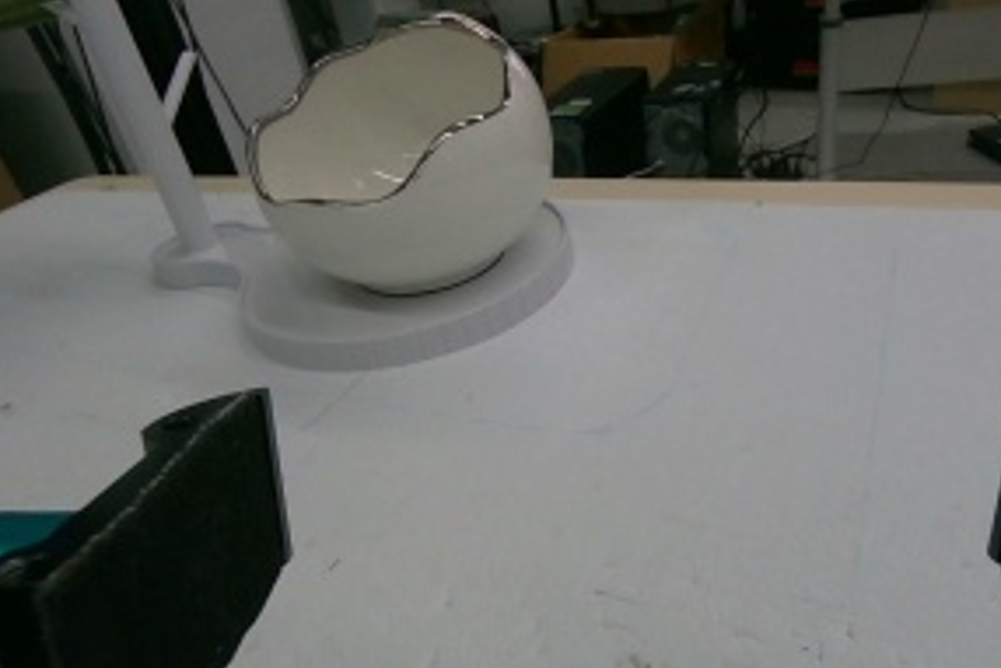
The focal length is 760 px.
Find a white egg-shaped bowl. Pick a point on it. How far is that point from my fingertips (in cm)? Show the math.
Where the fingertips would meet: pixel (616, 445), depth: about 11.2 cm
White egg-shaped bowl: pixel (379, 211), depth: about 29.4 cm
Ahead = object depth - fingertip depth = 29.4 - 11.2 = 18.2 cm
Right of the fingertips: about -7.7 cm
Down from the fingertips: about -7.7 cm
Straight-line distance = sqrt(ahead^2 + right^2 + down^2) = sqrt(18.2^2 + (-7.7)^2 + (-7.7)^2) = 21.2 cm
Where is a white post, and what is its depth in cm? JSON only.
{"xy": [110, 47], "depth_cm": 37.4}
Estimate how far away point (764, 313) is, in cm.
31.5
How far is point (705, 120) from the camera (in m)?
1.689
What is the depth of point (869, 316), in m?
0.301
